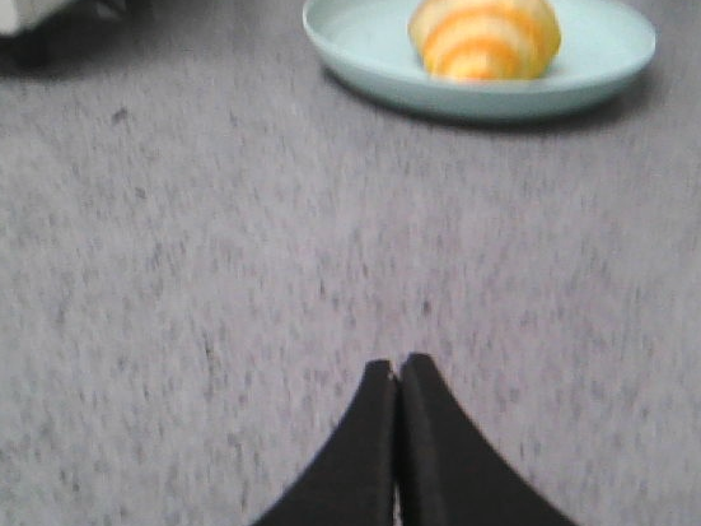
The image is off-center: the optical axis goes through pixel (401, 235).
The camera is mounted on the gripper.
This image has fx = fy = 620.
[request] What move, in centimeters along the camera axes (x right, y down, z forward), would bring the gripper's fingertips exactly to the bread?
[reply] (4.3, -13.8, 20.5)
